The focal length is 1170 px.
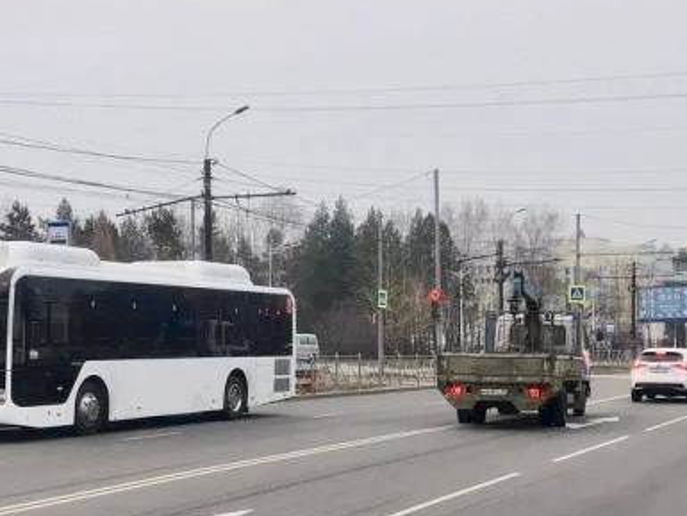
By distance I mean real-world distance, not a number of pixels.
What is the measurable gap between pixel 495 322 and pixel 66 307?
427 inches

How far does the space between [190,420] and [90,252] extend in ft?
17.3

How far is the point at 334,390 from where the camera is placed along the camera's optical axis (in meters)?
40.3

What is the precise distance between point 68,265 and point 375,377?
32.4m

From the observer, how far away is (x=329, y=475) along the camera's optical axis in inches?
587

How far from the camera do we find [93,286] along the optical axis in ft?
70.9

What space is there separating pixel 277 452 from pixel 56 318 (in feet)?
17.2

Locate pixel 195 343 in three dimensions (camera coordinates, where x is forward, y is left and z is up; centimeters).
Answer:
(2459, 313, -182)

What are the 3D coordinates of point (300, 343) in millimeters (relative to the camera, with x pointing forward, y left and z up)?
(51026, 1885, -3764)

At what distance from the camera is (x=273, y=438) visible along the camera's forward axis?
67.8 ft

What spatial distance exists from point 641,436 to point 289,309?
31.5 ft

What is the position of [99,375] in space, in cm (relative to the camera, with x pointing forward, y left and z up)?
(2175, 458, -221)

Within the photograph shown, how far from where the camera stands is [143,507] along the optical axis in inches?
466

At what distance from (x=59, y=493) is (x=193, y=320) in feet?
38.0

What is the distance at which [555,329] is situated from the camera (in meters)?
25.2

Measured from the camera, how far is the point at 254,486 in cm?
1370

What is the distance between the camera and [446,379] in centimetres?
2391

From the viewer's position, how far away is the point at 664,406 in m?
32.6
